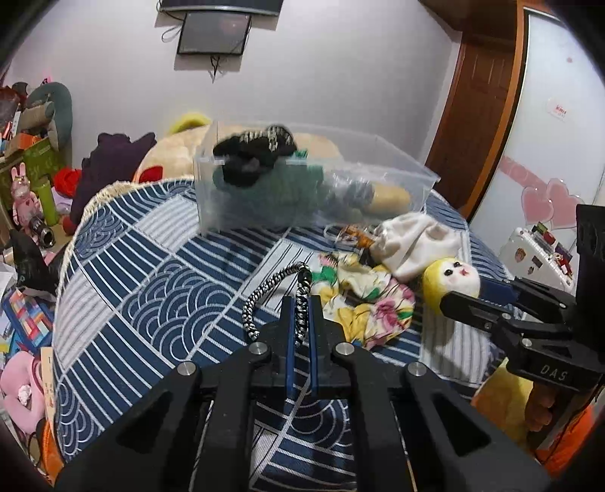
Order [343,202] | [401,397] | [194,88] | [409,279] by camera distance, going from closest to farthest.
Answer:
[401,397] → [409,279] → [343,202] → [194,88]

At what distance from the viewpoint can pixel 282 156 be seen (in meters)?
0.181

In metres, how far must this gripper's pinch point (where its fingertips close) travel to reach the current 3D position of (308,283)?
0.031

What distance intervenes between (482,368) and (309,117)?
1.703 m

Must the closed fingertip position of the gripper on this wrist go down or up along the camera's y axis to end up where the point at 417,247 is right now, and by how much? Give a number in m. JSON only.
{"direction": "up", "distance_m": 0.032}

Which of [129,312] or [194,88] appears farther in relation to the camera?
[194,88]

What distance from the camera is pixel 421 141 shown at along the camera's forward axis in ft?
6.525

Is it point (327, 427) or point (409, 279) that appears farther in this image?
point (409, 279)

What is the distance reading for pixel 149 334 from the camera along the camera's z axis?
12.8 cm

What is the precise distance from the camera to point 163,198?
0.244 m

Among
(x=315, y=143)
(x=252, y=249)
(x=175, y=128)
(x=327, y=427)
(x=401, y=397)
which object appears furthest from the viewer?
(x=175, y=128)

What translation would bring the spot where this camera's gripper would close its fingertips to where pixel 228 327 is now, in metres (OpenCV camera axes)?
(-0.051, 0.023, 0.017)

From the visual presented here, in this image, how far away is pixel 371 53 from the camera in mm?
1260

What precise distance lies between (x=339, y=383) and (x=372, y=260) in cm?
14.1

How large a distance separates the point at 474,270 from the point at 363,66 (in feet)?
6.011

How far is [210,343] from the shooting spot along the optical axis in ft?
0.444

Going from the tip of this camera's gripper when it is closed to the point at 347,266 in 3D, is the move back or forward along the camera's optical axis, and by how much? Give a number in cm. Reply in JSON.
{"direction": "forward", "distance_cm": 5.2}

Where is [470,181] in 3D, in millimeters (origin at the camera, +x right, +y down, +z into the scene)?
(1483, -558, 1615)

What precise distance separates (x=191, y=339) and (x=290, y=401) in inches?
3.00

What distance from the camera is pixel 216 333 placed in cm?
14.2

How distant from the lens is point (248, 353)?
2.97 inches

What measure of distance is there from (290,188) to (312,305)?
0.120m

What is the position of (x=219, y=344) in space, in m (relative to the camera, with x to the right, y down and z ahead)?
(-0.055, 0.066, 0.136)

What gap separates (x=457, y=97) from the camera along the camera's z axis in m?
1.533

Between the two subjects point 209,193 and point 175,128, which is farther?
point 175,128

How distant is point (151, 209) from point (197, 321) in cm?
16.1

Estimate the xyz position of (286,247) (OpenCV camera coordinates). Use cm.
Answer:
(-1.5, 0.3, 21.3)
